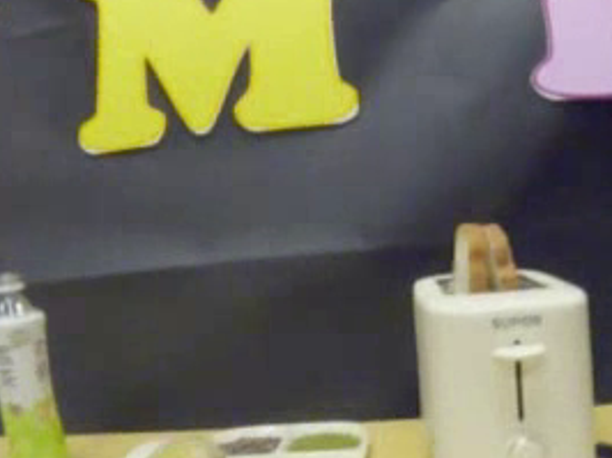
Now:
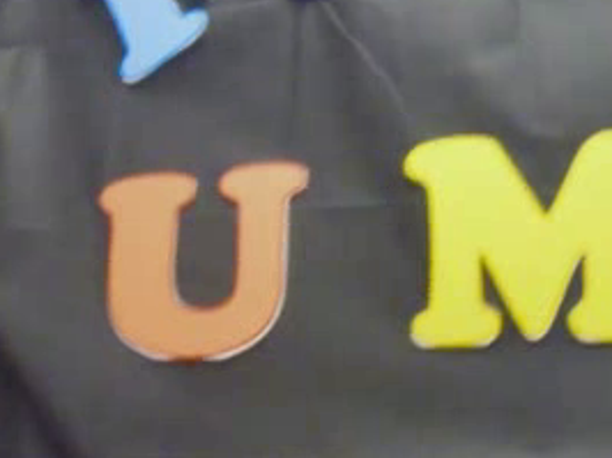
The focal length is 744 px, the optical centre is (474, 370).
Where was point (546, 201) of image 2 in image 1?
[212, 1]
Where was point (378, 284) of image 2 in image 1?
[53, 101]
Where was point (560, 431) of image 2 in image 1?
[228, 227]
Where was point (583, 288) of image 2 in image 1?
[249, 80]
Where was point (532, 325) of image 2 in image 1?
[198, 120]
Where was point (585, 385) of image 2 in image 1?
[255, 178]
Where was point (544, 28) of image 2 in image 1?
out of view
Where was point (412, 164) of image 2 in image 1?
out of view
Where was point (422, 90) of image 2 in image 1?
out of view
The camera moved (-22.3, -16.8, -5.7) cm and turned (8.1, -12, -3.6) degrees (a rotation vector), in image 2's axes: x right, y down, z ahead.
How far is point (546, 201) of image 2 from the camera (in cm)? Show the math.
In image 1: (212, 1)
Lens distortion: too large to triangulate
Estimated depth ≈ 96.6 cm
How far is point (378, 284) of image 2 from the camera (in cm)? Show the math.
In image 1: (53, 101)
Lens distortion: too large to triangulate
Estimated depth ≈ 97.0 cm
